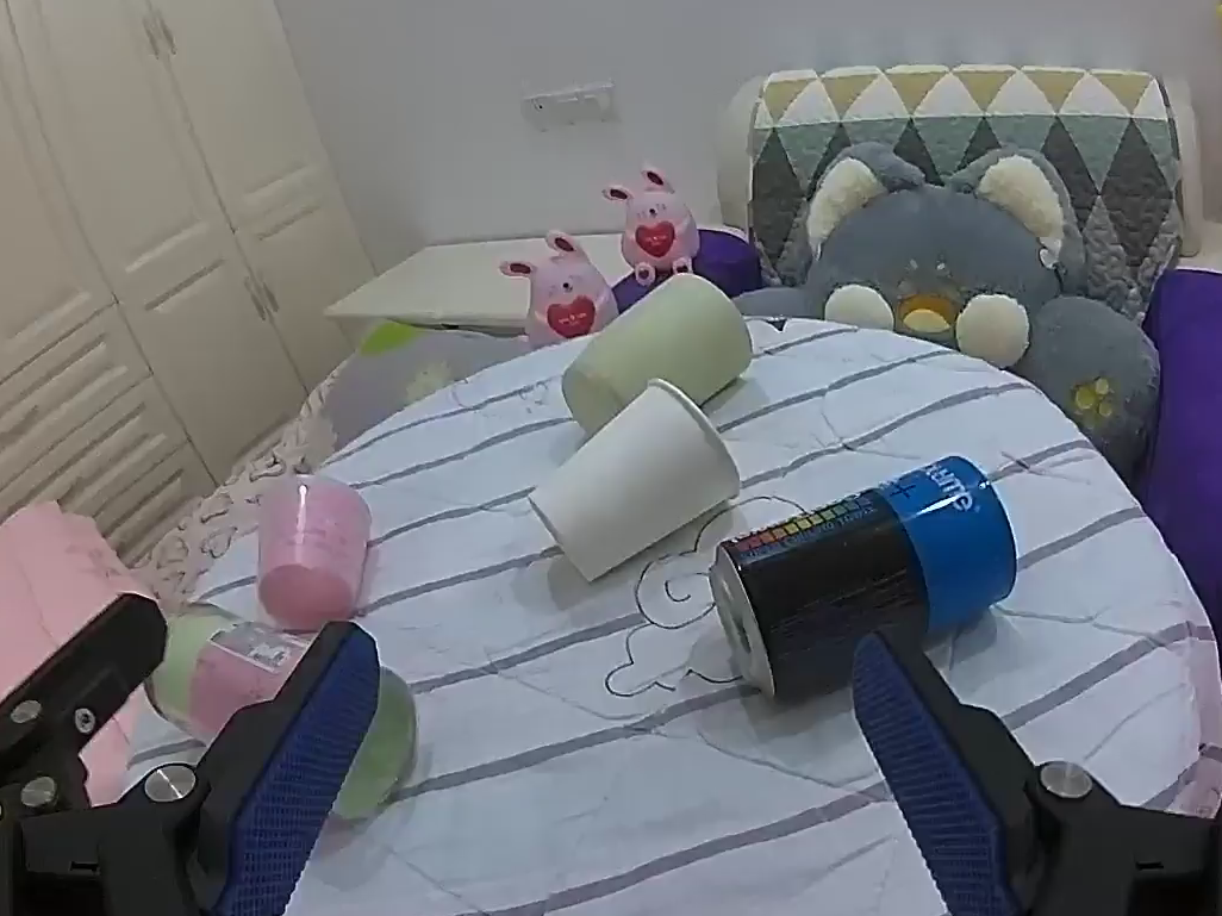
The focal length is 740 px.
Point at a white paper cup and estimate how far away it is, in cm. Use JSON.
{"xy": [655, 468], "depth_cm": 34.3}
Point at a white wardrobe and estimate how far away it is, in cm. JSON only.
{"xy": [13, 231], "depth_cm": 129.7}
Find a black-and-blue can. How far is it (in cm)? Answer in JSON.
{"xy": [920, 554], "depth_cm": 24.8}
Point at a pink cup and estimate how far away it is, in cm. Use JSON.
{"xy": [317, 522], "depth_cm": 37.8}
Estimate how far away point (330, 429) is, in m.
1.39
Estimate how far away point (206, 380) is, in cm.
181.5
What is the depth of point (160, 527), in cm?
174.0
